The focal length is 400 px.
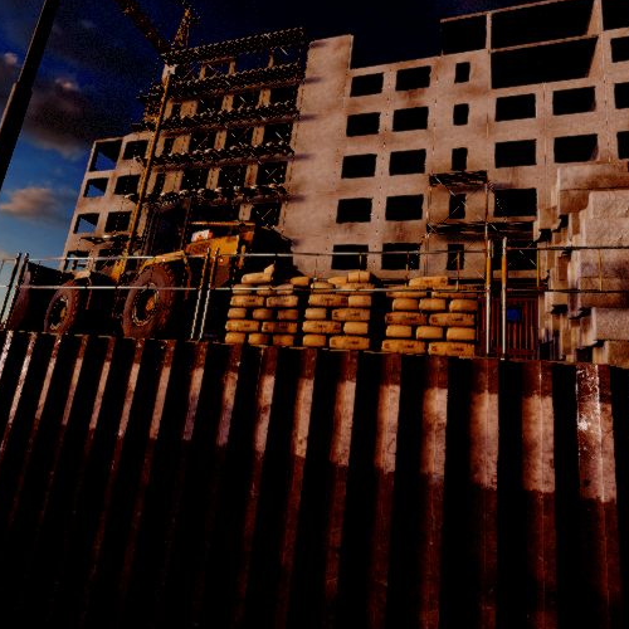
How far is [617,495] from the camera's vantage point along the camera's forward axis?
3.43 meters

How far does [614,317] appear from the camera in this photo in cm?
428

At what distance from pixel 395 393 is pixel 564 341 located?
301 cm

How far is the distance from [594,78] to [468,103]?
8.86 meters

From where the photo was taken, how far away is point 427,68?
3326 centimetres

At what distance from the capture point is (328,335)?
5.89m

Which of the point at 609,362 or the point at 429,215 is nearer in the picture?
the point at 609,362

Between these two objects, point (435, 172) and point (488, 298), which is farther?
point (435, 172)

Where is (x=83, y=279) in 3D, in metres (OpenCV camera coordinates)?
(-6.40, -0.97, 11.77)

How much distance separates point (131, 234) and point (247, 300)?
1336 inches

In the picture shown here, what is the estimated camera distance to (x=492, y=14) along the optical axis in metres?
32.3

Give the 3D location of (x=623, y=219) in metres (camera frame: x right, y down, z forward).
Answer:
(3.70, -1.14, 4.52)

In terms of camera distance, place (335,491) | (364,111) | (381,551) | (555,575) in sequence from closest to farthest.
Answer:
(555,575) → (381,551) → (335,491) → (364,111)

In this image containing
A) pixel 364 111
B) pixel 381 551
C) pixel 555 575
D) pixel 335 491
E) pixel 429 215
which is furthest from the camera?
pixel 364 111

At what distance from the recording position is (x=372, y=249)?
30.7 metres

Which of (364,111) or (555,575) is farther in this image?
(364,111)

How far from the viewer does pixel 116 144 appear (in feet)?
147

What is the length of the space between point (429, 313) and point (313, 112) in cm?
3529

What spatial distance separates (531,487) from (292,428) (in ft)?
8.47

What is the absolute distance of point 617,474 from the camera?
3.47m

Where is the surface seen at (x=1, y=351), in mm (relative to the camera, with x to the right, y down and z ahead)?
(-4915, 581, 6790)

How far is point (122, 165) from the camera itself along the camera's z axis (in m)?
42.7

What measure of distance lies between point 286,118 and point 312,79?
4.43m
